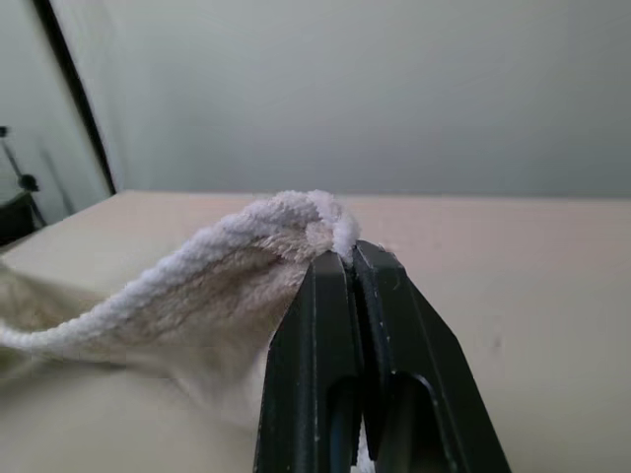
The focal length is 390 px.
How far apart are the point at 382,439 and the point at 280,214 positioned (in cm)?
6.1

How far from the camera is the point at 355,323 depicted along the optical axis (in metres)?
0.071

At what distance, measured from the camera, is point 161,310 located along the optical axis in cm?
12.2

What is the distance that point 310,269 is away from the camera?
0.082 metres

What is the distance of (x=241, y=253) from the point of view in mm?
113

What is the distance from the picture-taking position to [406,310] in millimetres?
69

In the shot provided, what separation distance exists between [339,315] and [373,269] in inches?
0.57

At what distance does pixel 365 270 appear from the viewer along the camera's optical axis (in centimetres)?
8.2

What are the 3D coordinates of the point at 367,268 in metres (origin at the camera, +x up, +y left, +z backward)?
(-0.007, -0.012, -0.081)

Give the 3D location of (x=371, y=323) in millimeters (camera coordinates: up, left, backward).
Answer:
(-16, -11, -70)

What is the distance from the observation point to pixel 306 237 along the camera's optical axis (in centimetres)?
10.4

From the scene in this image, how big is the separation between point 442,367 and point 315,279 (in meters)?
0.028

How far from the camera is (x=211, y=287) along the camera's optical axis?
0.118m

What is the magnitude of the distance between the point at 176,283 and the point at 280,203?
0.040 m

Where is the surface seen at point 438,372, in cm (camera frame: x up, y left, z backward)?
(-2.2, -2.0, -6.1)

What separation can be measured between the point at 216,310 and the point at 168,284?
1.8 centimetres

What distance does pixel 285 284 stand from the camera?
11.3 cm
